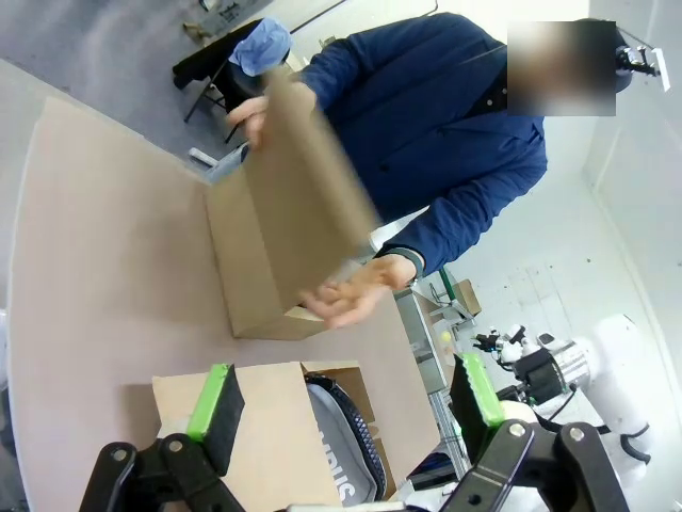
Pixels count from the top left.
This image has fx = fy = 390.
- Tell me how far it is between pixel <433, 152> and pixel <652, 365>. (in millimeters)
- 3213 millimeters
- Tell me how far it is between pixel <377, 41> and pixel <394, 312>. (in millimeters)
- 820 millimeters
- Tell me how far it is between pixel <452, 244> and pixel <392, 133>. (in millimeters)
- 264 millimeters
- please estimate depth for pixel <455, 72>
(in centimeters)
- 69.7 centimeters
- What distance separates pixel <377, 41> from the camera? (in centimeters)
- 72.5 centimeters
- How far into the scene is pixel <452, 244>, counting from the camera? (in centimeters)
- 70.9 centimeters
